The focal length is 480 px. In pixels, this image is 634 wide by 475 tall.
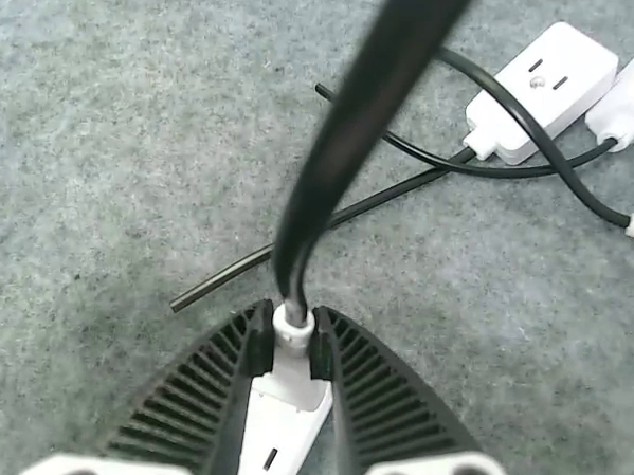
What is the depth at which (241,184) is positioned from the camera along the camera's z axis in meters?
0.203

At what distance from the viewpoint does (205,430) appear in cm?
8.5

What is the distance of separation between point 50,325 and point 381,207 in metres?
0.139

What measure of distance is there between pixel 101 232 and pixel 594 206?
0.640 feet

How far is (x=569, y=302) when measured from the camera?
170mm

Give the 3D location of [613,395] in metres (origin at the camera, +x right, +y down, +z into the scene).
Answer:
(0.099, 0.053, 0.158)

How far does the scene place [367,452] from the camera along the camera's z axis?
0.269 feet

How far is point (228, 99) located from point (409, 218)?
10.0cm

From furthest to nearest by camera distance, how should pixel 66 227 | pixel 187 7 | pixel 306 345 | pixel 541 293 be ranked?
1. pixel 187 7
2. pixel 66 227
3. pixel 541 293
4. pixel 306 345

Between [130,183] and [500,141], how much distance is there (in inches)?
6.05

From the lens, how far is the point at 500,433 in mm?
158

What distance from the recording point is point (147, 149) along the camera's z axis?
0.215 meters

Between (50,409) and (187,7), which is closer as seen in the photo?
(50,409)

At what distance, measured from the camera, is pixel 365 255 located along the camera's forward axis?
186mm

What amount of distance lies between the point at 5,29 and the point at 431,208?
0.240 m

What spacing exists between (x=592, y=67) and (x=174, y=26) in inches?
7.46

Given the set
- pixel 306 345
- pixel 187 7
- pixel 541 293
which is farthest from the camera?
pixel 187 7

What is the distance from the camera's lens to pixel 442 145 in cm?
20.0

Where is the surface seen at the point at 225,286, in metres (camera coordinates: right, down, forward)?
(-0.036, 0.019, 0.188)

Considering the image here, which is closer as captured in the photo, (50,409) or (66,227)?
(50,409)

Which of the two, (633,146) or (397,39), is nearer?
(397,39)

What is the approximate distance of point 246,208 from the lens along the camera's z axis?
199 mm

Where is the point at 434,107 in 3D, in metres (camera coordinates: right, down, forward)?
(0.051, -0.056, 0.207)
